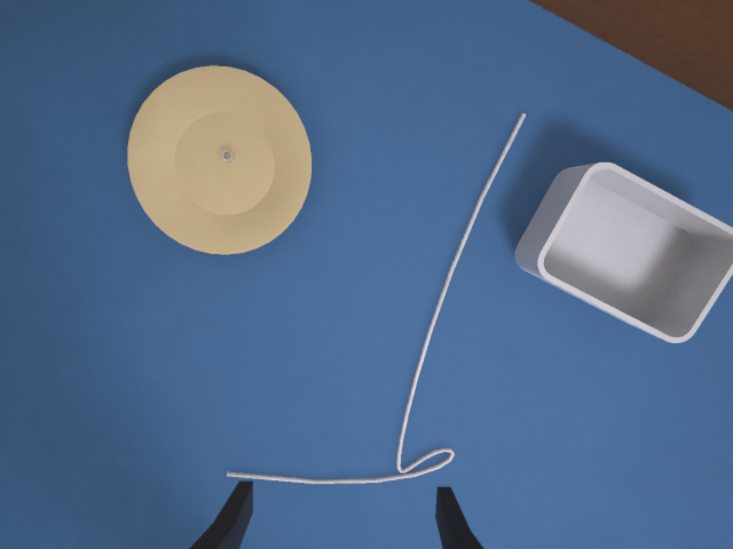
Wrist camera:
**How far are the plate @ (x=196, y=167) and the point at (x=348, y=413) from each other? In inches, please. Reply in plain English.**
The plate @ (x=196, y=167) and the point at (x=348, y=413) sit about 10.8 inches from each other.

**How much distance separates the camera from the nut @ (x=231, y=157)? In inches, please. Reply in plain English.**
Relative to the camera, the nut @ (x=231, y=157) sits at a depth of 15.6 inches.

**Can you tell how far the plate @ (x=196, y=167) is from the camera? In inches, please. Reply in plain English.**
The image puts the plate @ (x=196, y=167) at a depth of 15.9 inches.

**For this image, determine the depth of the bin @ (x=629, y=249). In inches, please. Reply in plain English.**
Along the camera's viewing axis, the bin @ (x=629, y=249) is 16.4 inches out.

